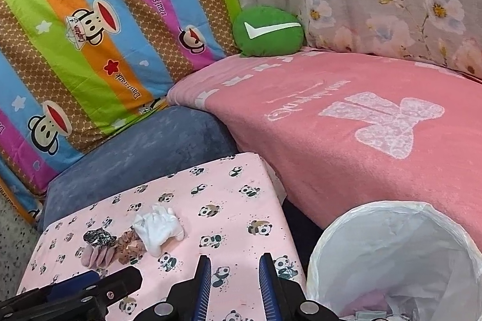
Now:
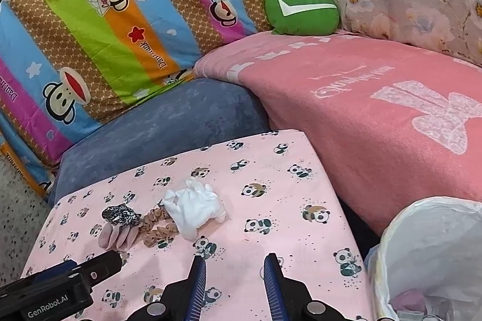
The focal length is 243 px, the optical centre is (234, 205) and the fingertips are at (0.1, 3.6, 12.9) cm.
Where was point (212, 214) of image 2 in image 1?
[171, 234]
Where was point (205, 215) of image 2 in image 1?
[164, 234]
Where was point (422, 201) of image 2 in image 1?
[358, 208]
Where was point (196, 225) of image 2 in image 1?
[158, 243]
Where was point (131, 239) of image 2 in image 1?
[108, 258]
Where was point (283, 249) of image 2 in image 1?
[230, 260]
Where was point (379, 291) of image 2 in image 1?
[308, 291]
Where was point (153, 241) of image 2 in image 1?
[126, 258]
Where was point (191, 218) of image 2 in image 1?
[153, 237]
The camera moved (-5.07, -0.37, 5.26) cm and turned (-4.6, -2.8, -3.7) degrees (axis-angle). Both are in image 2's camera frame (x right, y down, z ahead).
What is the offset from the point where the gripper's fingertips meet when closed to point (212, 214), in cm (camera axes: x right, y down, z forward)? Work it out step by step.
Match in image 1: (171, 234)
Lens distortion: too large to triangulate
Depth by eye: about 30.4 cm
Right of the camera = (x - centre x) * depth / focal length = (212 - 234) * 30.4 / 243 = -2.8 cm
Down from the camera = (y - centre y) * depth / focal length = (214 - 205) * 30.4 / 243 = 1.1 cm
Offset = (right, down, depth) - fingertips = (-2.8, 1.1, 30.4) - (0.1, 3.6, 12.9) = (-2.9, -2.5, 17.5) cm
Is that point where the fingertips would close? no
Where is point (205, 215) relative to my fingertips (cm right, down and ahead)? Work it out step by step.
Match in image 1: (164, 234)
Lens distortion: too large to triangulate
Depth by eye: about 30.2 cm
Right of the camera = (x - centre x) * depth / focal length = (205 - 234) * 30.2 / 243 = -3.6 cm
Down from the camera = (y - centre y) * depth / focal length = (215 - 205) * 30.2 / 243 = 1.2 cm
Offset = (right, down, depth) - fingertips = (-3.6, 1.2, 30.2) - (0.1, 3.6, 12.9) = (-3.7, -2.4, 17.3) cm
Is that point where the fingertips would close? no
